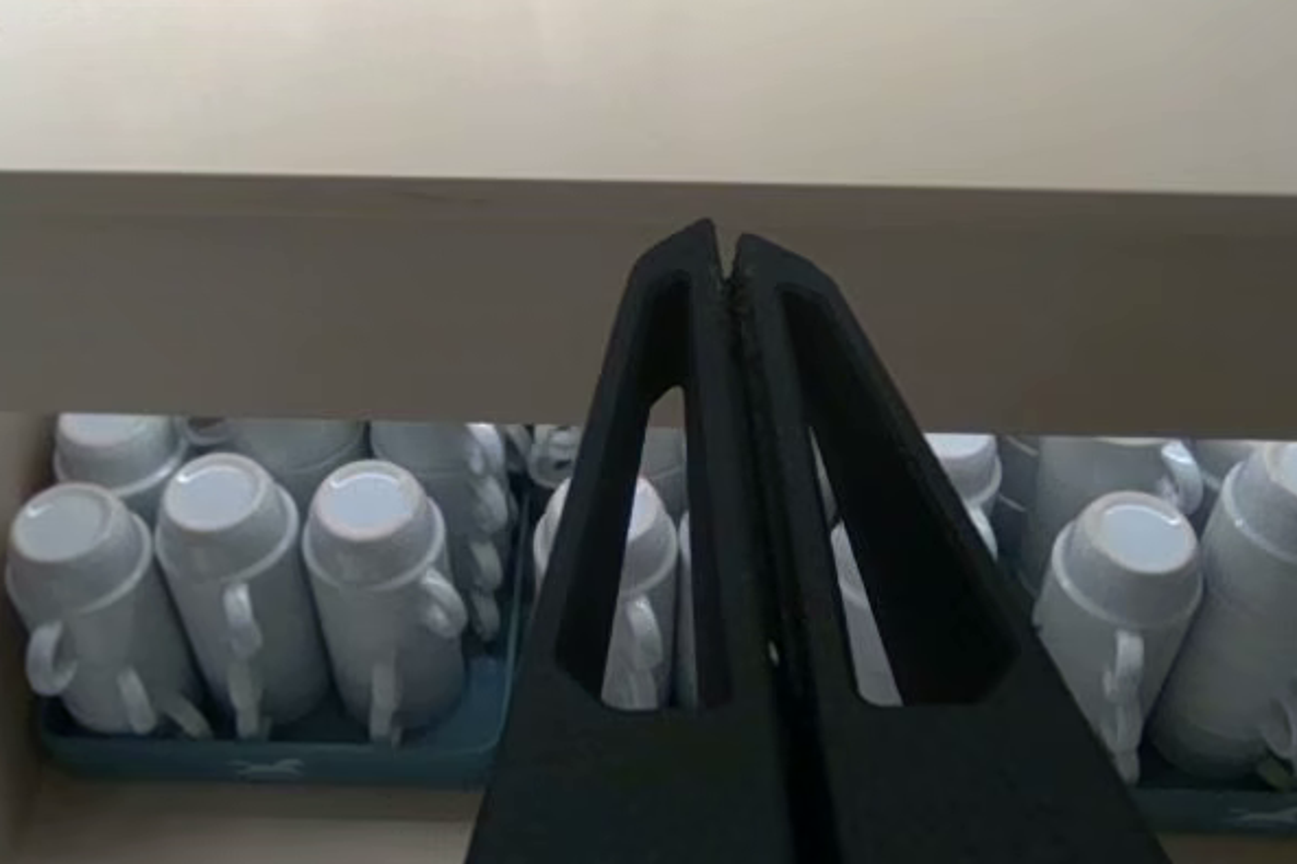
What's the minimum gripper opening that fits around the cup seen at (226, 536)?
6.8 centimeters.
